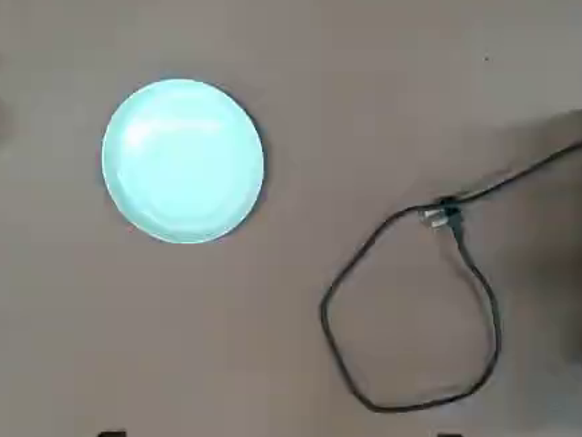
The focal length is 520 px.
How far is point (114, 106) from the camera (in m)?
0.598
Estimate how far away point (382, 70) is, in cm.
59.2
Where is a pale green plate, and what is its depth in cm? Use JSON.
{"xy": [183, 170], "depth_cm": 61.0}
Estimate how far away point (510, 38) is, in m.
0.585
